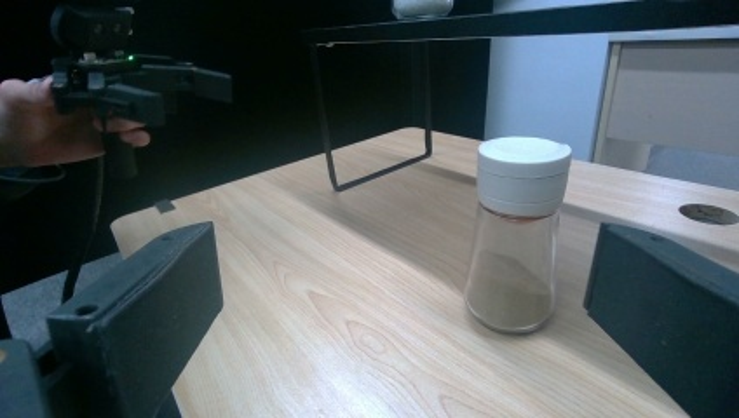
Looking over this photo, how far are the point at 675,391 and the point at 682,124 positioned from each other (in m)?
1.698

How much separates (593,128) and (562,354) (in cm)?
155.6

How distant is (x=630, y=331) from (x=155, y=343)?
9.7cm

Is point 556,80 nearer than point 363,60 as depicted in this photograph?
No

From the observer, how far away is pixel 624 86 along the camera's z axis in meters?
1.445

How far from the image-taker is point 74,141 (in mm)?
391

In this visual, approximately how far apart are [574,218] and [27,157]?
2.007ft

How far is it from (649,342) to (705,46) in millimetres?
1653

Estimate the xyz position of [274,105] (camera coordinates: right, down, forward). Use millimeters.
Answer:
(-295, -331, 1192)

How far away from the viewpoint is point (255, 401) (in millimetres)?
273

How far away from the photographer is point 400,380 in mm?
279

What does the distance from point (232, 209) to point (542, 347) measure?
1.527 ft

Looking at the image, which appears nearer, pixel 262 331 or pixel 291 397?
pixel 291 397

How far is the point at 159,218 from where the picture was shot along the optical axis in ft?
1.884

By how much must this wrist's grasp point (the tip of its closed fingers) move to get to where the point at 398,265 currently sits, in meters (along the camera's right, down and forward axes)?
(0.024, 0.052, 0.303)

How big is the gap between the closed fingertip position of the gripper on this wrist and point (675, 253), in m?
0.064

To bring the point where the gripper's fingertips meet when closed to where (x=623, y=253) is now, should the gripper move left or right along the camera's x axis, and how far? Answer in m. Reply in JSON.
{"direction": "right", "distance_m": 0.047}

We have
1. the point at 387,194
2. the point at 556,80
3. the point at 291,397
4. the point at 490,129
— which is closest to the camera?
the point at 291,397

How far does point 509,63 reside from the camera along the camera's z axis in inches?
69.15

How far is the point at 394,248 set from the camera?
448 millimetres

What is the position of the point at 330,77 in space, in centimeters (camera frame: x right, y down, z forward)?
(-12.7, -44.4, 126.4)

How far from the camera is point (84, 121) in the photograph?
0.384m

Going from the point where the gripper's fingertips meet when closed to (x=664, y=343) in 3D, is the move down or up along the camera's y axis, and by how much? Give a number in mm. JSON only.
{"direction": "down", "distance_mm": 18}

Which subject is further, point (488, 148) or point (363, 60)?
point (363, 60)

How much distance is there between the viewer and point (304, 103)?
125.2 centimetres

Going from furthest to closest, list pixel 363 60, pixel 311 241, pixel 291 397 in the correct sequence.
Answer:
pixel 363 60
pixel 311 241
pixel 291 397

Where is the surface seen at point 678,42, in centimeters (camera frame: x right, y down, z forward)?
(105.5, -57.0, 127.7)
